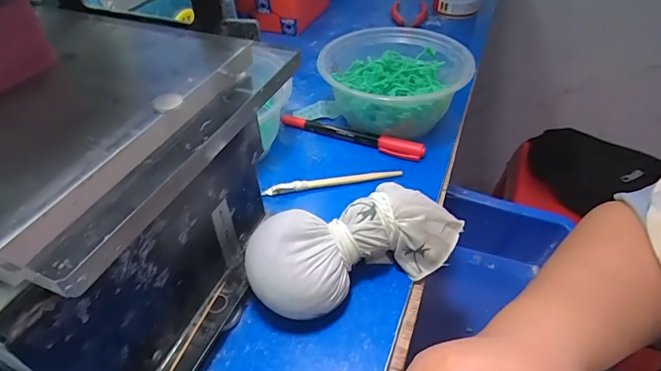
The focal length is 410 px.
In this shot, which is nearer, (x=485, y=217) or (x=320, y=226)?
(x=320, y=226)

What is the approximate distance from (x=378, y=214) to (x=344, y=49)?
0.696 feet

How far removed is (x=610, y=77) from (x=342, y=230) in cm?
82.9

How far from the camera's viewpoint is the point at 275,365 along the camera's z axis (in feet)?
0.77

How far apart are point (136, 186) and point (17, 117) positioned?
61mm

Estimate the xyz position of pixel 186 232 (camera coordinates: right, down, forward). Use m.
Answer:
(-0.073, 0.024, 0.205)

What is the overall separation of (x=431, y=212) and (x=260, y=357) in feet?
0.46

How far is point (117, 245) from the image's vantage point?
4.56 inches

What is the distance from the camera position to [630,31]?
748 millimetres

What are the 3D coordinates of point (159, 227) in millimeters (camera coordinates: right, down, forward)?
(-78, 19, 185)

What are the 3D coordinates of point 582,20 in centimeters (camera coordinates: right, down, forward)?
(45.9, -30.0, 74.4)

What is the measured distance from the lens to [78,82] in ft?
0.57

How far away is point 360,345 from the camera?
0.784 ft

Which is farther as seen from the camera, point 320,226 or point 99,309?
point 320,226

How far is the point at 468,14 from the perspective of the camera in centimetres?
56.5

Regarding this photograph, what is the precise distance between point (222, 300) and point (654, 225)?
0.951 feet

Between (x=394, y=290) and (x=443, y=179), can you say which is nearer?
(x=394, y=290)

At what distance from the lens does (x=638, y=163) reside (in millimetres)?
629

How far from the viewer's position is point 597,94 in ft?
2.81

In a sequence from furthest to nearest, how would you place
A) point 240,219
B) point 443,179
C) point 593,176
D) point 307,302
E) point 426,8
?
point 593,176 → point 426,8 → point 443,179 → point 240,219 → point 307,302

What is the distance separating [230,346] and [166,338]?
0.04 metres

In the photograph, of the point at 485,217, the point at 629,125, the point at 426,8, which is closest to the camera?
the point at 485,217

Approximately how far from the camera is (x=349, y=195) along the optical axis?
1.085 feet
